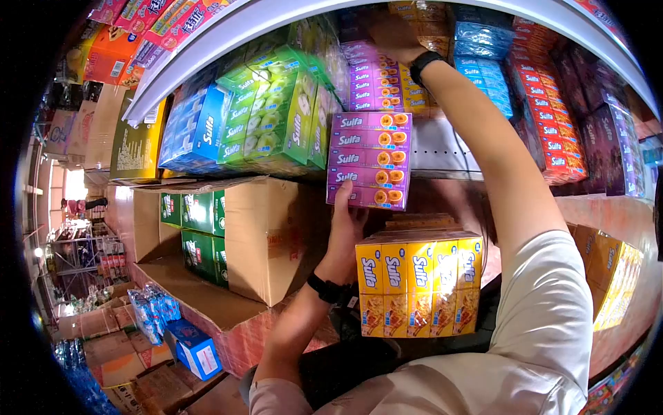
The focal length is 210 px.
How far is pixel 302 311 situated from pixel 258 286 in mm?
100

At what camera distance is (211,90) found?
232 mm

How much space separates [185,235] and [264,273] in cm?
31.9

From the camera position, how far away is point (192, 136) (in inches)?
8.58

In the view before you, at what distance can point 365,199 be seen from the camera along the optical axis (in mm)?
326

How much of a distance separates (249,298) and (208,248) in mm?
175

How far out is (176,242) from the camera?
1.495ft

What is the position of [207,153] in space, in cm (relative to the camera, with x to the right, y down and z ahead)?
(-20.3, -8.5, 24.6)

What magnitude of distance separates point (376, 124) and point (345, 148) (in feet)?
0.21

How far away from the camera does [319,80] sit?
29.9cm

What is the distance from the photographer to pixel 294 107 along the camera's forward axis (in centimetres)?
24.4

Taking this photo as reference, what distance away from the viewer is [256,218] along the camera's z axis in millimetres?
347

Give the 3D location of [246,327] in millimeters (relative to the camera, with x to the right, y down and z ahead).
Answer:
(-514, 573, 855)

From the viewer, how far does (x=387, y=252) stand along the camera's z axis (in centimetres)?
23.8

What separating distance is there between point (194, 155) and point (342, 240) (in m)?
0.26

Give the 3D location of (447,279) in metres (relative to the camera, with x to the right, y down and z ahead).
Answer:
(0.114, 0.077, 0.217)

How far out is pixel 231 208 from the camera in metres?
0.37
